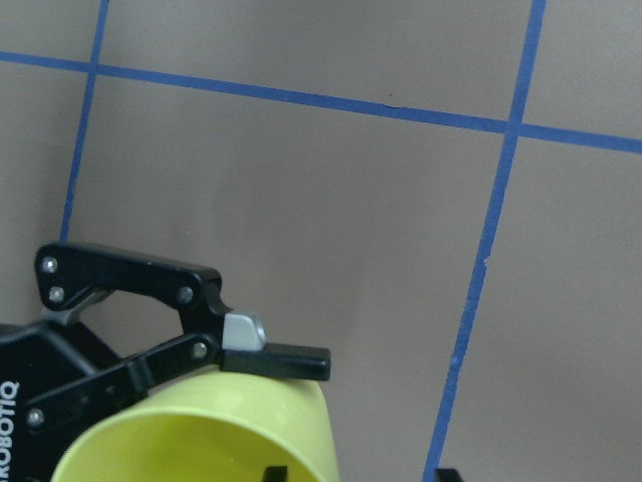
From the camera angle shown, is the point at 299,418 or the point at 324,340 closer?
the point at 299,418

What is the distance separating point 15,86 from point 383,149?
0.397 meters

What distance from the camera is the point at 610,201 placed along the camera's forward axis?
1.104 ft

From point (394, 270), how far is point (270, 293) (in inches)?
4.40

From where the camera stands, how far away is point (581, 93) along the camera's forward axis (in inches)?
13.45

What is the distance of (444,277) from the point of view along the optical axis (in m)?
0.369

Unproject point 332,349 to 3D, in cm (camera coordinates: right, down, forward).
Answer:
(1.0, 9.4, 39.4)

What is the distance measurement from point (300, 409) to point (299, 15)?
351 millimetres

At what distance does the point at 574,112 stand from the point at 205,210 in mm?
314

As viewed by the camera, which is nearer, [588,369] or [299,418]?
[299,418]

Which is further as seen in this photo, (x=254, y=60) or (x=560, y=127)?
(x=254, y=60)

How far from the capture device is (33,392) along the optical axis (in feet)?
0.566

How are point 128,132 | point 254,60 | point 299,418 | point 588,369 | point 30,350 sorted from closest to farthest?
point 299,418 < point 30,350 < point 588,369 < point 254,60 < point 128,132

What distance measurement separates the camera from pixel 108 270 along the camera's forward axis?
17.7 centimetres

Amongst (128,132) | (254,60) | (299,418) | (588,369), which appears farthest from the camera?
(128,132)

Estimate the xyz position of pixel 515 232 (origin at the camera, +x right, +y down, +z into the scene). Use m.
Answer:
(0.149, -0.005, 0.354)

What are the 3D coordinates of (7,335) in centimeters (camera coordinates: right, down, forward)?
(-11.8, 3.6, 17.4)

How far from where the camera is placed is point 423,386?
0.374 m

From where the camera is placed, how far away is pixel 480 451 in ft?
1.189

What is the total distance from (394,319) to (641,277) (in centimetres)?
18.1

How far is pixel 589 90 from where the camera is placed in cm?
34.0

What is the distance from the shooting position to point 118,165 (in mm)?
452

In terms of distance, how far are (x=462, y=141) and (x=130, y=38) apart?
1.077 feet
